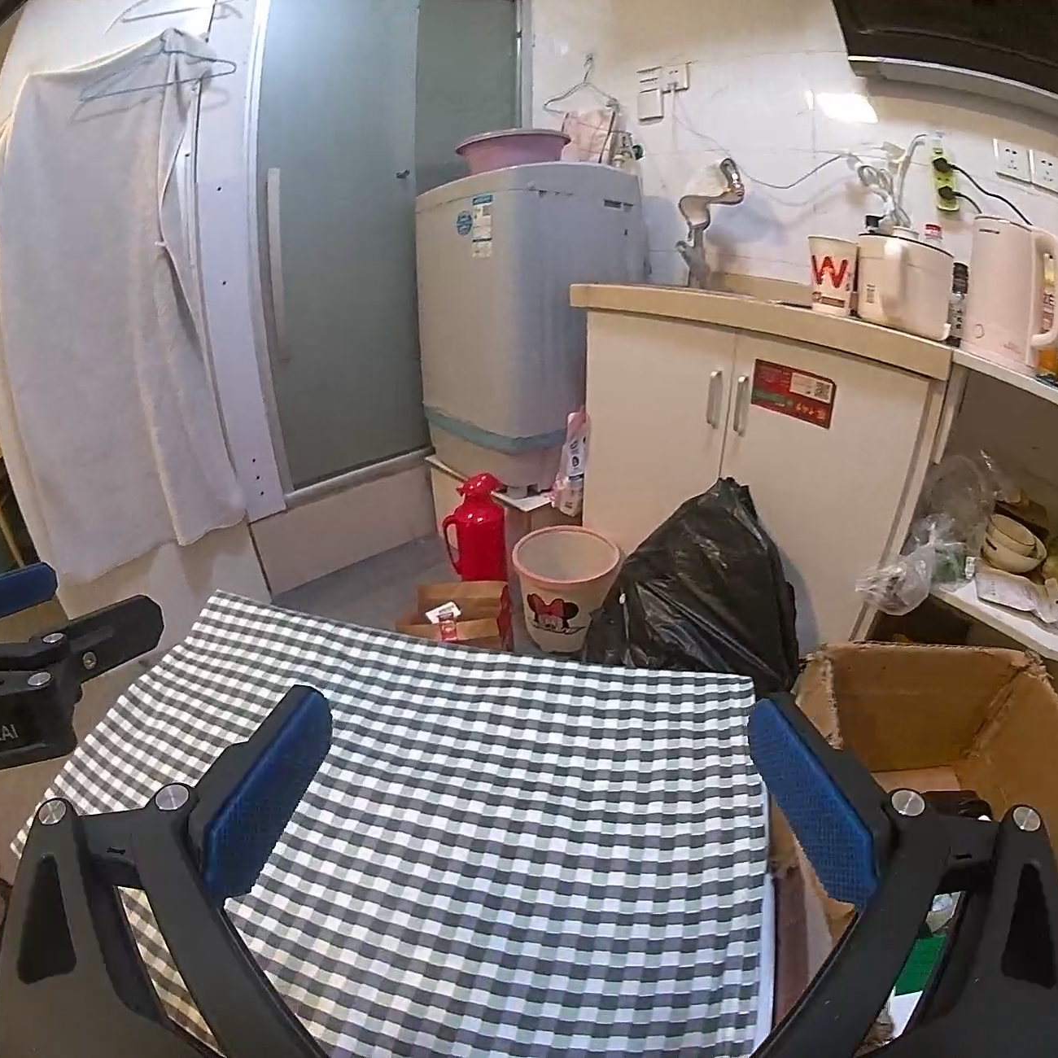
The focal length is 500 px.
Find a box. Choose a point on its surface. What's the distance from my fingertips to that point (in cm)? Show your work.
Where the fingertips would meet: at (546, 685), depth ≈ 12.9 cm
Box: at (485, 601), depth ≈ 94.1 cm
Forward = object depth − fingertip depth = 94.1 − 12.9 = 81.2 cm
Right of the fingertips ≈ -10.8 cm
Down from the fingertips ≈ 6.5 cm
Distance = √(forward² + right² + down²) = √(81.2² + (-10.8)² + 6.5²) = 82.2 cm
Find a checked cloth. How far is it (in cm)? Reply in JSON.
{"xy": [522, 854], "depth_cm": 27.8}
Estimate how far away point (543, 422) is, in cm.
113.3
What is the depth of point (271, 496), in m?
1.23
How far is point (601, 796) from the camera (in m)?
0.32
